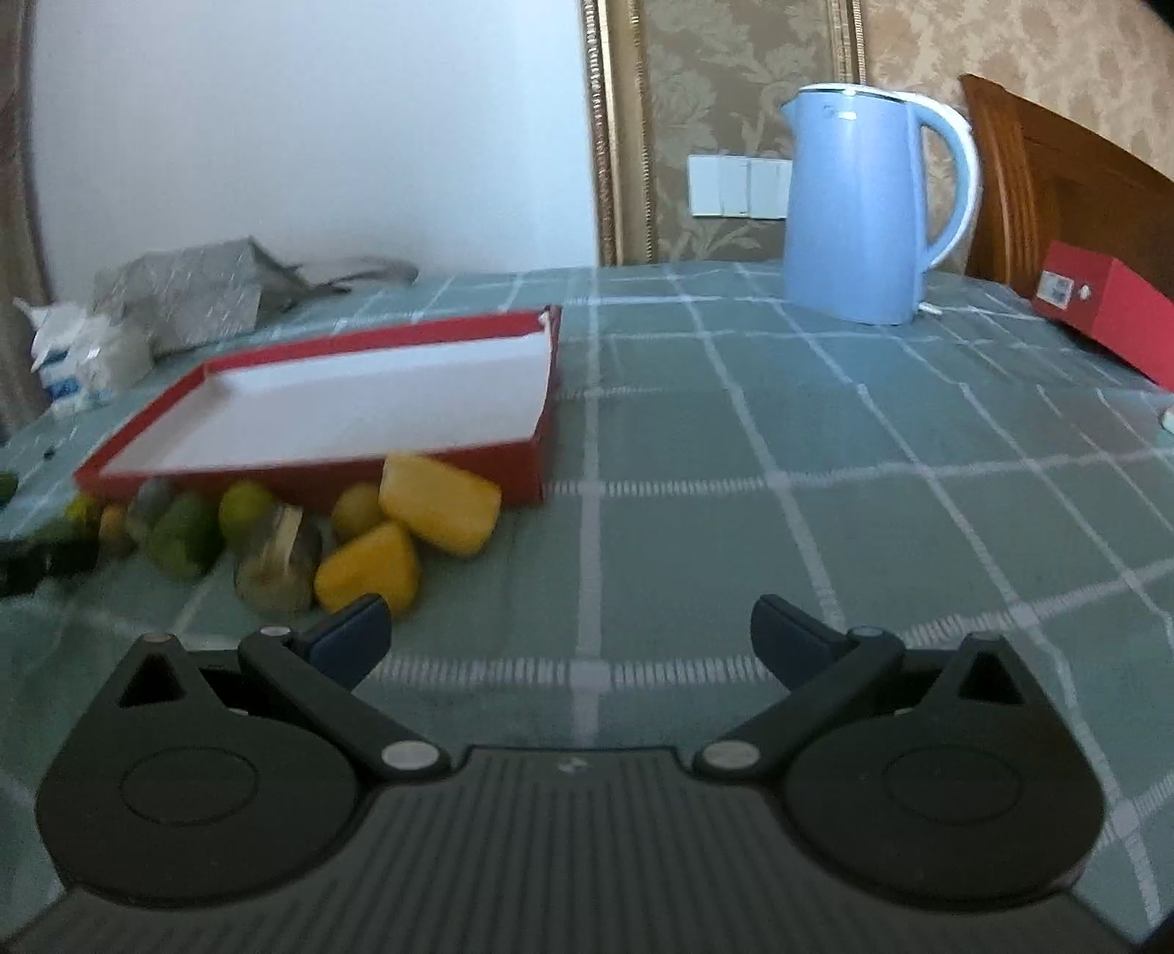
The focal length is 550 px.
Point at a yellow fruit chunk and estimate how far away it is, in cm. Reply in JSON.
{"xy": [446, 505], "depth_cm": 21.1}
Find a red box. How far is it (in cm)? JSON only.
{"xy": [303, 419], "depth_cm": 34.9}
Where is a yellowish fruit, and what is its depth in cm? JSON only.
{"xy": [356, 514], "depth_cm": 21.9}
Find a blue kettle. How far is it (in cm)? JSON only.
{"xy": [858, 253], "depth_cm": 43.1}
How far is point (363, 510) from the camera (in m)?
0.22
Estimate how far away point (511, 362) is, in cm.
39.3
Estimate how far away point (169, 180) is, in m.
0.71
